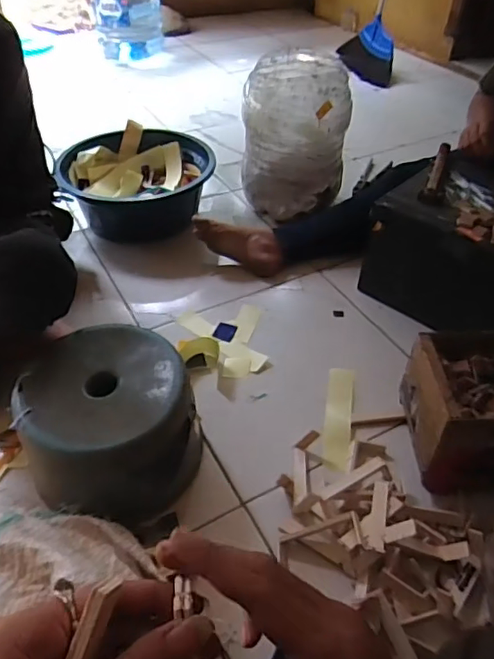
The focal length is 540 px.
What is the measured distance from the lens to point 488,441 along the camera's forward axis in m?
0.712

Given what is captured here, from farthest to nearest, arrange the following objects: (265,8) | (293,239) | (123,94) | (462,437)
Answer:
(265,8) → (123,94) → (293,239) → (462,437)

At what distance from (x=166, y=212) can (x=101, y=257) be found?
17.2cm

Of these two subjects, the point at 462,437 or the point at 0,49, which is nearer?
the point at 462,437

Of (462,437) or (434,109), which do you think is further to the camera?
(434,109)

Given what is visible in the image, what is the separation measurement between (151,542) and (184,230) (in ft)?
2.331

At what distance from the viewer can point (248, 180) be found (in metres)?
1.263

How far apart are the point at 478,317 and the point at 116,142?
933 millimetres

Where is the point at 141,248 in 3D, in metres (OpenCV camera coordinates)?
(-0.239, -0.185, 1.236)

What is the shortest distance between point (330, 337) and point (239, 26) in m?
1.852

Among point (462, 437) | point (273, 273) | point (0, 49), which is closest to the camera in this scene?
point (462, 437)

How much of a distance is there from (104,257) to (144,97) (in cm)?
87.1

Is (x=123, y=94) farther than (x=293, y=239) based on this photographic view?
Yes

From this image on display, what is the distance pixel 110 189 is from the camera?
127.3 centimetres

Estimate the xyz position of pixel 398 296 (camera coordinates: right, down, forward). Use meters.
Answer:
(0.273, -0.060, 0.977)

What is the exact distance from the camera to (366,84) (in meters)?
1.810

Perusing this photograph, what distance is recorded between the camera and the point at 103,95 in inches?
71.46

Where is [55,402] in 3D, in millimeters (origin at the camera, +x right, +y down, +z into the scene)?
(-247, 94, 706)

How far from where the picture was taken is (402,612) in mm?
660

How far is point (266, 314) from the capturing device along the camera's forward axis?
1.049m

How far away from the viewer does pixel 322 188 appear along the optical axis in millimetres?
1208

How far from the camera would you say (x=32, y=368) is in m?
0.774

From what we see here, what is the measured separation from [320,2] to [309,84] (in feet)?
5.191
